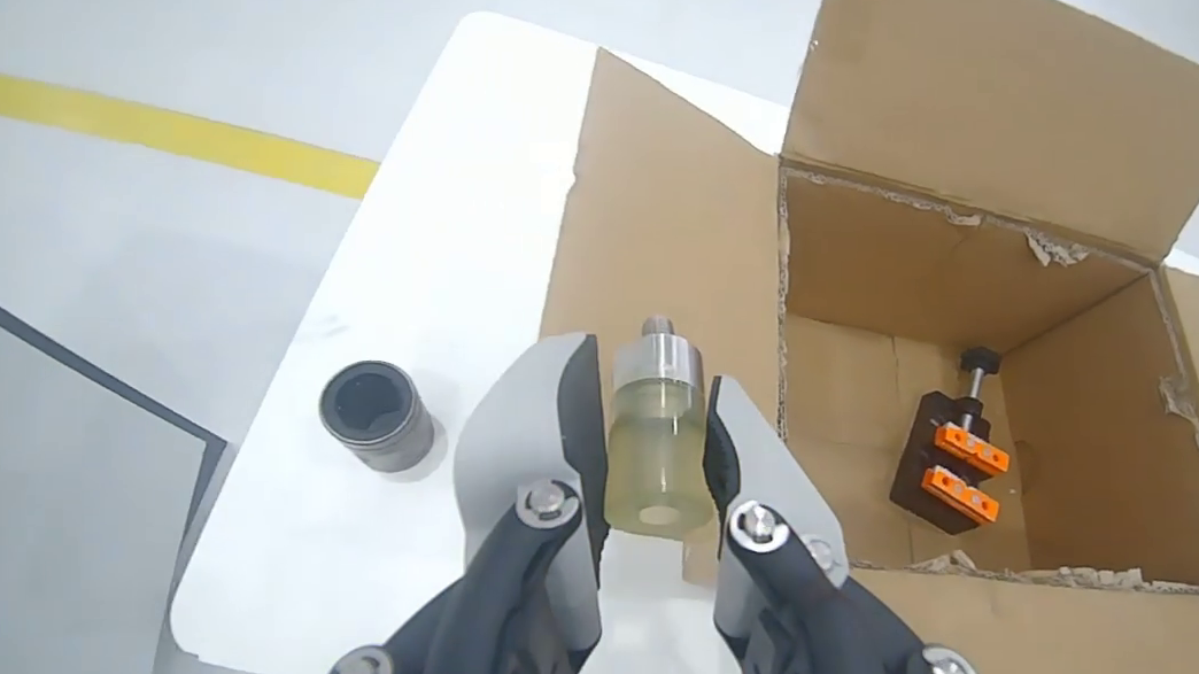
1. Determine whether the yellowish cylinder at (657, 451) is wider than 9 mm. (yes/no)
Yes.
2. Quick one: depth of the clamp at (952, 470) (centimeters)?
43.0
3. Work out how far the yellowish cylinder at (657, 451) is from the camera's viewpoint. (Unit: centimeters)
11.9
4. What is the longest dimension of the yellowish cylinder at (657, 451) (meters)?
0.052
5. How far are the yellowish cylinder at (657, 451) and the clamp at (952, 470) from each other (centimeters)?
38.8
